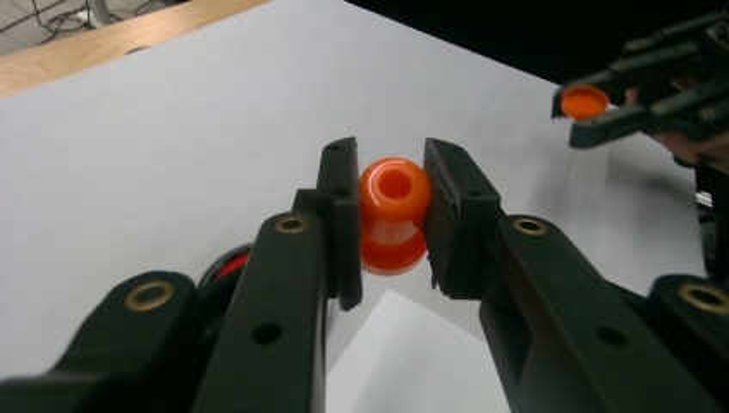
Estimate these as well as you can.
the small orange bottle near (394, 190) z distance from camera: 103 mm.
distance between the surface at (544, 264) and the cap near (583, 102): 226 mm.
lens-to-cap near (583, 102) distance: 243 mm.
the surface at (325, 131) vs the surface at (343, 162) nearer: The surface at (343, 162).
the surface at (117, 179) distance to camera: 239 mm.
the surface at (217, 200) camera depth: 241 mm.
